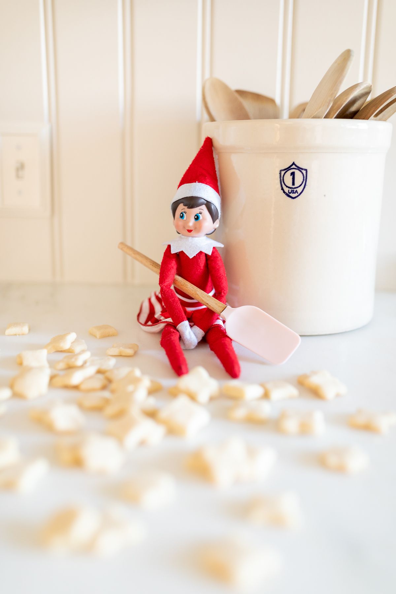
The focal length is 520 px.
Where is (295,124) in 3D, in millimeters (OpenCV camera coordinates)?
(121, -212, 647)

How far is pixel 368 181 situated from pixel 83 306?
0.48 meters

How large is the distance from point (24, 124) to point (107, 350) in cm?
51

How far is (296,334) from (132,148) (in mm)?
505

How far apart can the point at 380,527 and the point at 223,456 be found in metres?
0.12

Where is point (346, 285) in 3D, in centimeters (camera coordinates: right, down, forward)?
(21, -2, 73)

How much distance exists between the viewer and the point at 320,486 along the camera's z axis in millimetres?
398

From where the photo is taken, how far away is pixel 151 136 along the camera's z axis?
3.07 ft

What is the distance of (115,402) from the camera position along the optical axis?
19.9 inches

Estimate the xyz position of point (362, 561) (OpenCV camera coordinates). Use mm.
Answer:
(104, 167, 331)

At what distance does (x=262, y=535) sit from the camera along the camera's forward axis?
35 centimetres

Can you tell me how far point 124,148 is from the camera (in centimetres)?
94

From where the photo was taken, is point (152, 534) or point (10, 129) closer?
point (152, 534)

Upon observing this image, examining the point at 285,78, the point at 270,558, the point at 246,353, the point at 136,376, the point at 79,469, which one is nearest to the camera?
the point at 270,558

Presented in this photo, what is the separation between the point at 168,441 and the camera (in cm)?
46

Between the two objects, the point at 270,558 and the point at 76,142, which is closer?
the point at 270,558

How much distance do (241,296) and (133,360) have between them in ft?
0.63

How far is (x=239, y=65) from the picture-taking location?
35.4 inches

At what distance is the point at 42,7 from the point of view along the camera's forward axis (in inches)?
35.7

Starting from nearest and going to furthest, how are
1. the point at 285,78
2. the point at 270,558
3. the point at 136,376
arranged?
1. the point at 270,558
2. the point at 136,376
3. the point at 285,78

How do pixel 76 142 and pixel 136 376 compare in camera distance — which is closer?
pixel 136 376

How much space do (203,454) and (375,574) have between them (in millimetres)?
144

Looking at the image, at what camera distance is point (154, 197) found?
96 cm
